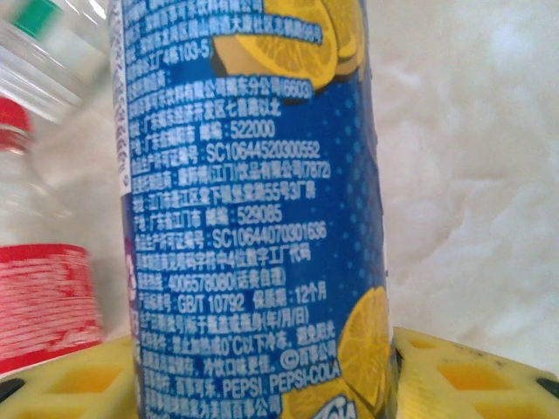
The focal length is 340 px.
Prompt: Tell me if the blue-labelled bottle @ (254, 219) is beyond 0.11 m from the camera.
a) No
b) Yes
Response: a

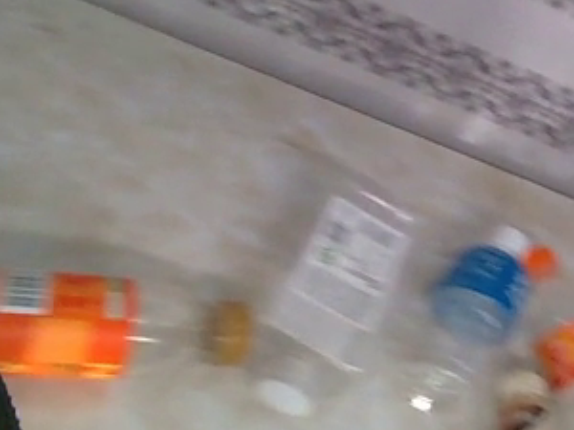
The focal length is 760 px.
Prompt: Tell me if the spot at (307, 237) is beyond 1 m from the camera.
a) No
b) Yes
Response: a

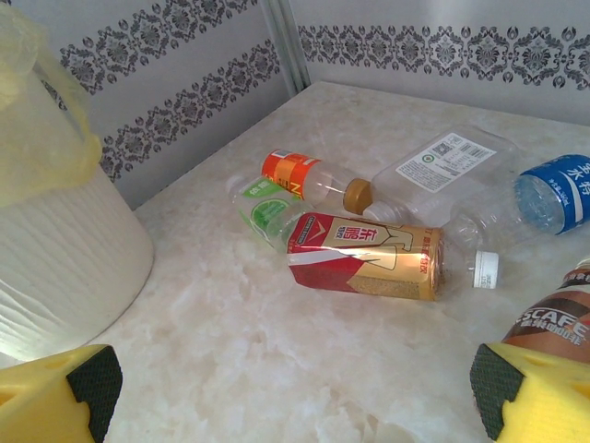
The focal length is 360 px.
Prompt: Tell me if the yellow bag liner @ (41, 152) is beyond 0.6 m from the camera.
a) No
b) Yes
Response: a

